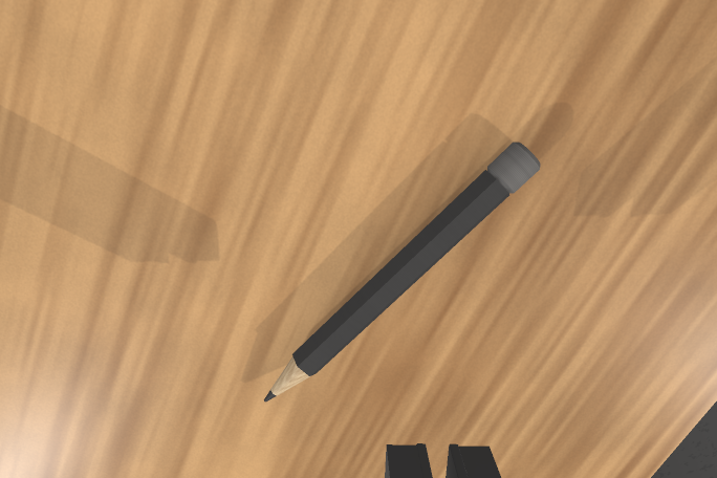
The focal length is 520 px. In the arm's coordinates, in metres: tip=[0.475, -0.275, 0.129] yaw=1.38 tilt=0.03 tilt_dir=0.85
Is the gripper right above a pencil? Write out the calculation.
Pencil: pixel (410, 263)
Where the gripper would land: (409, 360)
Gap right in the image ≈ -0.003 m
Gap up in the image ≈ 0.038 m
Image right, in the arm's axes = (cos(yaw), sin(yaw)) = (cos(1.38), sin(1.38)) = (0.190, 0.982)
Image up, in the arm's axes = (-sin(yaw), cos(yaw)) = (-0.982, 0.190)
Move = gap right × image right + gap up × image up = -0.003 × (0.190, 0.982) + 0.038 × (-0.982, 0.190) = (-0.038, 0.004) m
New position = tip + move = (0.475, -0.275) + (-0.038, 0.004) = (0.437, -0.271) m
Distance to move = √((-0.038)² + 0.004²) = 0.038 m
Lined up (within 0.02 m)? 0.038 ≥ 0.02, so no
